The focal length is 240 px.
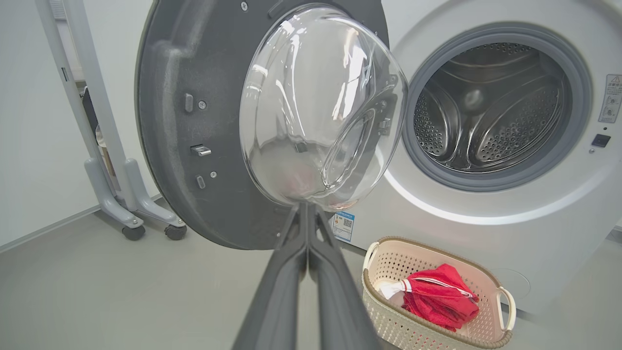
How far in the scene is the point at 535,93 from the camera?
0.424m

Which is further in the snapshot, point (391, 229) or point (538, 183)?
point (391, 229)

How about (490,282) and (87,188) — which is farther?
(87,188)

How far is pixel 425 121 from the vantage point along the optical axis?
21.71 inches

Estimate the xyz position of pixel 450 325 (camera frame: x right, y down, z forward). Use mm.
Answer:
(286, 290, 484)

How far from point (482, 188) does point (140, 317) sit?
0.759 meters

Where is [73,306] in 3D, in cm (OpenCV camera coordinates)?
(-47.3, 23.6, 44.0)

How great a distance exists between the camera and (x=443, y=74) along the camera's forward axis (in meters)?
0.500

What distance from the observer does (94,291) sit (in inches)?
18.61

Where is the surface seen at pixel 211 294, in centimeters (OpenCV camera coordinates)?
(-22.2, 23.7, 51.5)

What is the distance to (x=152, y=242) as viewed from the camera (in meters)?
0.600

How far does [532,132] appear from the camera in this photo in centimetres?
44.7

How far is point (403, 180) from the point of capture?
0.586m

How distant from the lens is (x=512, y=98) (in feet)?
1.481

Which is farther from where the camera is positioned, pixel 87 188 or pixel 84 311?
pixel 87 188

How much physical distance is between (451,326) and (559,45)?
558mm

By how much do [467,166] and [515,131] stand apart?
0.363 ft

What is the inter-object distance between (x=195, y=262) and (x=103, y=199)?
1.245 feet

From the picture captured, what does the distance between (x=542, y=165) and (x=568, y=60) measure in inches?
7.49

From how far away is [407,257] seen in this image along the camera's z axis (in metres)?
0.604

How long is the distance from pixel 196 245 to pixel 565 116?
2.744ft
